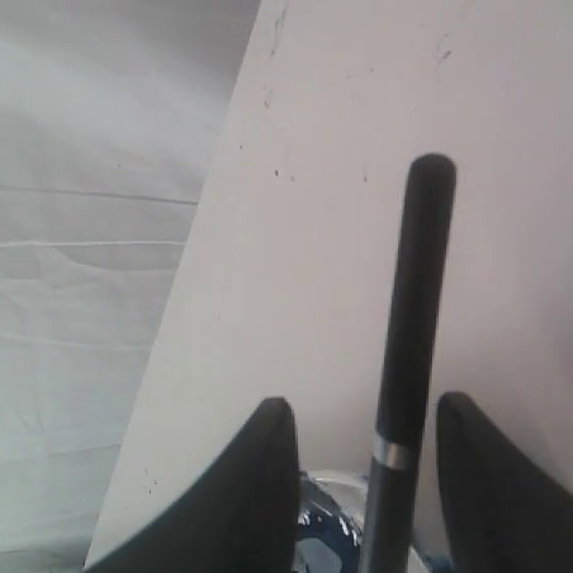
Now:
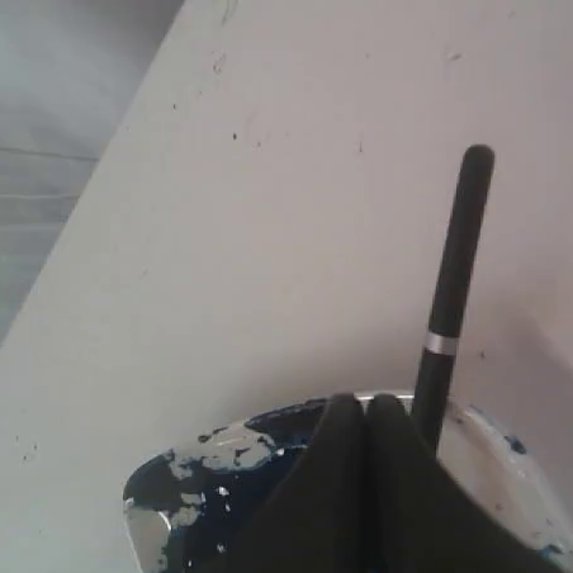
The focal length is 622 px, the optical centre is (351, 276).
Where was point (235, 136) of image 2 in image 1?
[276, 172]
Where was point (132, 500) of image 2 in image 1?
hidden
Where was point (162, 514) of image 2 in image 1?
hidden
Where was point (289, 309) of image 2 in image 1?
[307, 361]
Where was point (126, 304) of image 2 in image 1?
[206, 347]
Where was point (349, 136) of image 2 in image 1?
[355, 161]
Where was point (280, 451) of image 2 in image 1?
hidden
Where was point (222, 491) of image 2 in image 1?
hidden
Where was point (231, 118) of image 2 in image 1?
[274, 153]
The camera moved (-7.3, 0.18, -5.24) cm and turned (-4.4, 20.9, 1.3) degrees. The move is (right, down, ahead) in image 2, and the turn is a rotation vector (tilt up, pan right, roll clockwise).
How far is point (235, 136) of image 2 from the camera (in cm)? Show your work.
In image 1: (276, 172)
Lens distortion: small
Corrected for the turn = (276, 172) rotated by (4.4, -20.9, -1.3) degrees = (16, 110)
Parallax in x = 16 - 235 = -219 px
Pixels from centre = 16 - 351 = -335 px
Depth = (focal length × move right - pixels from centre × move ahead) / parallax = (622 × (-7.3) - (-335) × (-5.24)) / (-219) = (-4540.6 - 1755.4) / (-219) = -6296 / (-219) = 28.7 cm
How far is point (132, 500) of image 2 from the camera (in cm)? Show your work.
In image 1: hidden, so can't triangulate
Depth ≈ 30.2 cm
